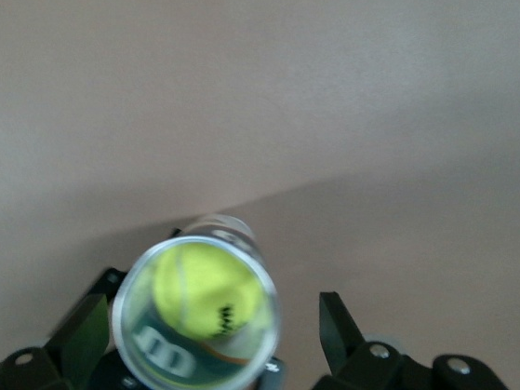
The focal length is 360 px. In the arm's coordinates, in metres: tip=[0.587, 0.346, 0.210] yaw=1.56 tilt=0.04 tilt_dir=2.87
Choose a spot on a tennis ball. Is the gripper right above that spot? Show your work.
Tennis ball: pixel (203, 292)
Where the gripper would land: (216, 271)
Gap right in the picture ≈ -0.008 m
Gap up in the picture ≈ -0.012 m
Picture right, in the arm's axes = (cos(yaw), sin(yaw)) = (cos(1.56), sin(1.56)) = (0.011, 1.000)
Picture up, in the arm's axes = (-sin(yaw), cos(yaw)) = (-1.000, 0.011)
Move = gap right × picture right + gap up × picture up = -0.008 × (0.011, 1.000) + (-0.012) × (-1.000, 0.011) = (0.012, -0.008) m
New position = tip + move = (0.587, 0.346) + (0.012, -0.008) = (0.599, 0.338) m
Length of the move = √(0.012² + (-0.008)²) = 0.014 m
Lined up (within 0.02 m)? 0.014 < 0.02, so yes
